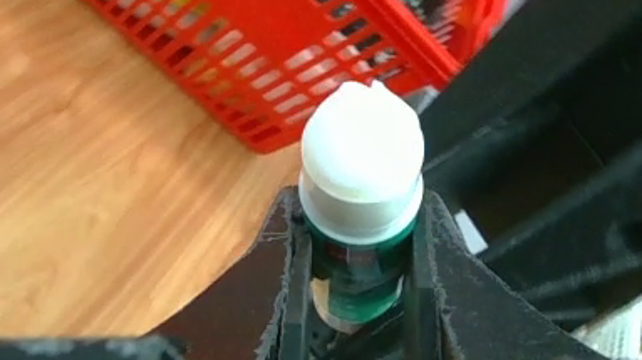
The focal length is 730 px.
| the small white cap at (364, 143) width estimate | 1.7 centimetres |
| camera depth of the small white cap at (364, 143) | 9.9 centimetres |
